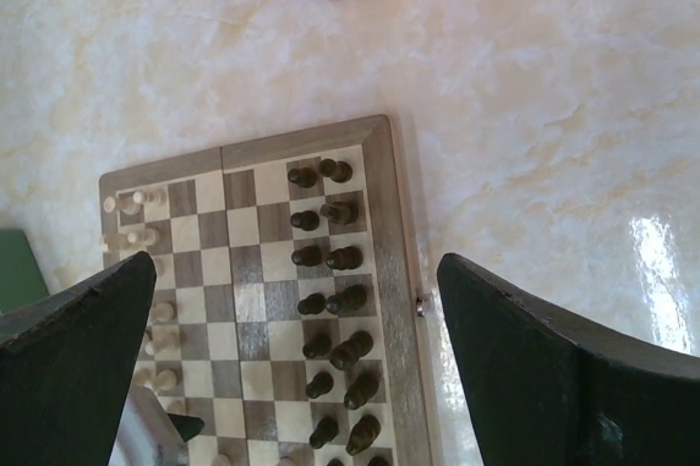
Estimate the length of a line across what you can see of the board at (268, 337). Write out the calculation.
True size ≈ 24.8 cm
Endpoints: (241, 143), (285, 456)
Size in the image = √((285 - 241)² + (456 - 143)²) = 316 px
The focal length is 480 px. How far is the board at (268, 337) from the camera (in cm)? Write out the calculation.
Distance from the camera = focal length × true size / size in the image = 480 × 24.8 / 316 = 37.7 cm
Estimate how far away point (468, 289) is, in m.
0.12
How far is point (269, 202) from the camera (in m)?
0.38
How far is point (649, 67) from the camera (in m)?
0.31
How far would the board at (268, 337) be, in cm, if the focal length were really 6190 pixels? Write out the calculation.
Distance from the camera = focal length × true size / size in the image = 6190 × 24.8 / 316 = 485.8 cm
